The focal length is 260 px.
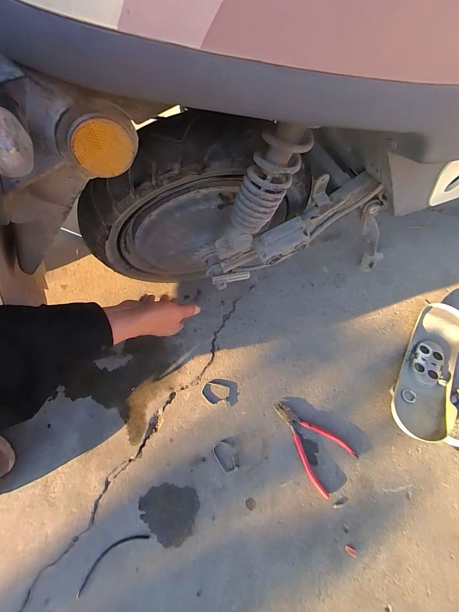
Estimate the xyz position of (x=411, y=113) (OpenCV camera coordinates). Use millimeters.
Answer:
(133, -140, 191)

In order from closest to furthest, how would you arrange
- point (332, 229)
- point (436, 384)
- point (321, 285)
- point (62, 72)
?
point (62, 72) < point (436, 384) < point (321, 285) < point (332, 229)

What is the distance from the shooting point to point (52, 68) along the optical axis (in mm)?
161

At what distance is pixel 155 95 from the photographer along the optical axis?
170 millimetres

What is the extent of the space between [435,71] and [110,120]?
224mm

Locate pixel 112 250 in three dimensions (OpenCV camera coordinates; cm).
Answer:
(-16.9, -8.0, 38.0)

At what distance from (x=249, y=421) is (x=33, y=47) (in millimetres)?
484

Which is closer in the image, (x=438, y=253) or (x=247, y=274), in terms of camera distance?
(x=247, y=274)

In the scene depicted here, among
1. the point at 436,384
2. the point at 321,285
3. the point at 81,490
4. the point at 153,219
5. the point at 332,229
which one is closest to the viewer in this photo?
the point at 153,219

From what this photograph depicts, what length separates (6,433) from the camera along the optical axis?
0.42m

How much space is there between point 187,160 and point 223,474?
441 mm

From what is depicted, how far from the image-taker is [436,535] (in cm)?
37.3

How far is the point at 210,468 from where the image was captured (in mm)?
418

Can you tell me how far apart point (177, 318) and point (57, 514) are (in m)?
0.34

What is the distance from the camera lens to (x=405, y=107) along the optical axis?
0.19 meters

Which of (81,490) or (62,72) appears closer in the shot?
(62,72)

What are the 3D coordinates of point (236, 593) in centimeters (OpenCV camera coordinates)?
(1.0, 38.1, 34.8)

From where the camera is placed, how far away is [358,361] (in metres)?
0.50

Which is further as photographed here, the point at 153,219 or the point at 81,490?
the point at 81,490

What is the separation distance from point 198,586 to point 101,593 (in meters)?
0.13

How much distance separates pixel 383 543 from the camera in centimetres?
37.0

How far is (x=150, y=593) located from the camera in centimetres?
35.4

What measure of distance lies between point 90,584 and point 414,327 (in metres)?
0.67
